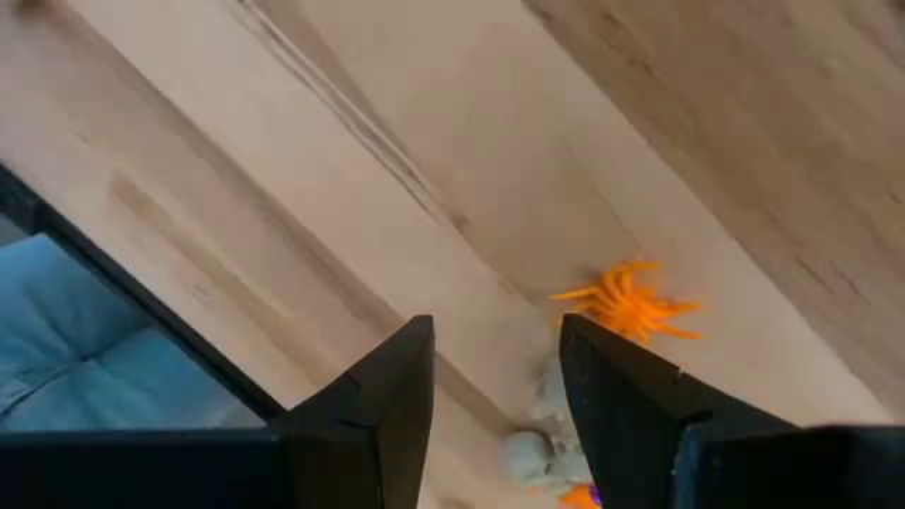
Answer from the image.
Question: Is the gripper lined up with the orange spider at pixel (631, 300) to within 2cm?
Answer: no

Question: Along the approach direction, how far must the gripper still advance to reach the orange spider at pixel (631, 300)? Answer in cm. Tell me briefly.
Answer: Estimated 0.5cm.

